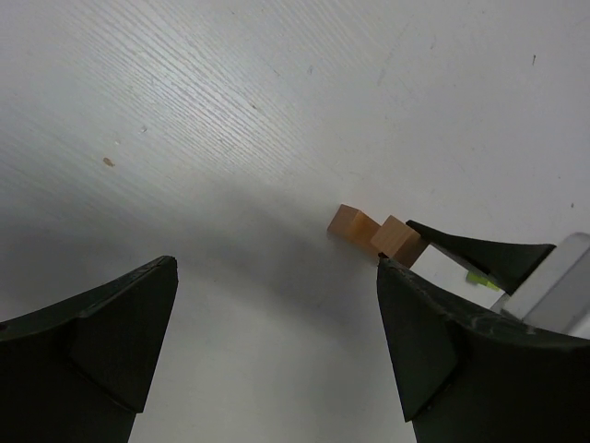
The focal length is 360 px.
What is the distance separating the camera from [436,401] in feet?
0.289

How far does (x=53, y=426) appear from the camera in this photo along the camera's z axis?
0.077 metres

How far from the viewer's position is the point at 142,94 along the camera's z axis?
221mm

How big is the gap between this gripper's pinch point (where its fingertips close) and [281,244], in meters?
0.137

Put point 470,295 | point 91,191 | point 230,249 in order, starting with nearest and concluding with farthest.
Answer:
1. point 91,191
2. point 230,249
3. point 470,295

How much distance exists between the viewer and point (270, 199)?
27.3cm

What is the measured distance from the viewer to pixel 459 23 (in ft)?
1.028

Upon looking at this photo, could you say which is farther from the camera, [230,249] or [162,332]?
[230,249]

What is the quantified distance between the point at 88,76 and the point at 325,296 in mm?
237

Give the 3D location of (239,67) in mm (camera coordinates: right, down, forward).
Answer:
(-33, -105, 242)

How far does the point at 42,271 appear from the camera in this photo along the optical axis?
0.718 feet

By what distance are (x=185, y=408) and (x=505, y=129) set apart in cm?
39.9

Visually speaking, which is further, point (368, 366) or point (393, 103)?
point (368, 366)

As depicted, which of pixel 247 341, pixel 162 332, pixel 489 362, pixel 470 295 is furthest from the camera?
pixel 470 295

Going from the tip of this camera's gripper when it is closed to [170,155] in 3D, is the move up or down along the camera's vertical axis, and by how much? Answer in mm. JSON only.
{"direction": "up", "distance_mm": 62}

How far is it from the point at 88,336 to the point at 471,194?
374 mm

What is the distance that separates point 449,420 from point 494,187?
363mm

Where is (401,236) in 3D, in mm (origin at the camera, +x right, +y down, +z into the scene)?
(78, 8, 248)

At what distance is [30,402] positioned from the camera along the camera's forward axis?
6.8 cm

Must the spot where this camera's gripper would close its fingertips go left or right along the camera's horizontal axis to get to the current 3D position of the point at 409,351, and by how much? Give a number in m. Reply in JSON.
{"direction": "right", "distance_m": 0.042}

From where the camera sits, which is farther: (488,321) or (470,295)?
(470,295)

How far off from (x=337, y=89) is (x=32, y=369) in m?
0.262

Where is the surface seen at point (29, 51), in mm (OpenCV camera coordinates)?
(-139, -94, 193)

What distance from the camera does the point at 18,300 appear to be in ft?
0.710

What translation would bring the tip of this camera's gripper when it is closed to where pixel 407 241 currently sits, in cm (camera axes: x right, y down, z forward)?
(8.6, -0.6, 9.5)

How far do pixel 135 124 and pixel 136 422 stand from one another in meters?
0.215

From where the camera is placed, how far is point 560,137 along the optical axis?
1.355ft
